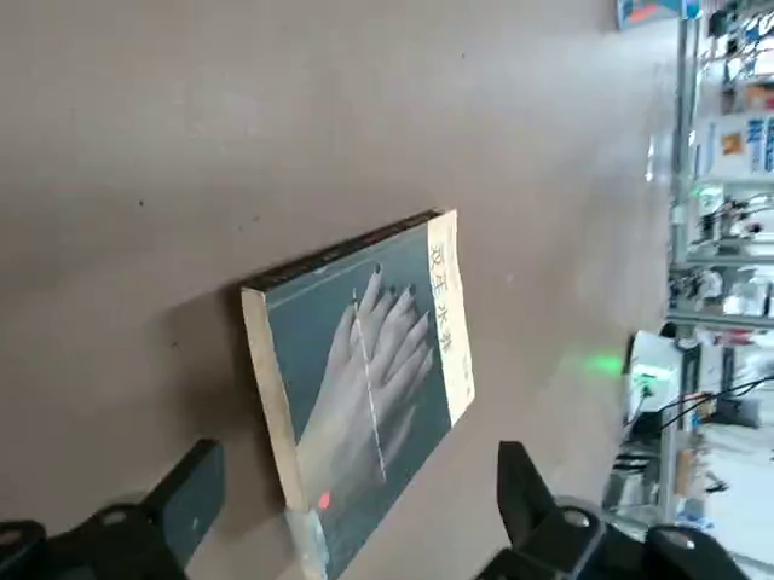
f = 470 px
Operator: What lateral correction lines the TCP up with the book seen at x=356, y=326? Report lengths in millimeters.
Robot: 11 left
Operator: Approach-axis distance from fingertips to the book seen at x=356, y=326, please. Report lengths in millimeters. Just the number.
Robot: 102
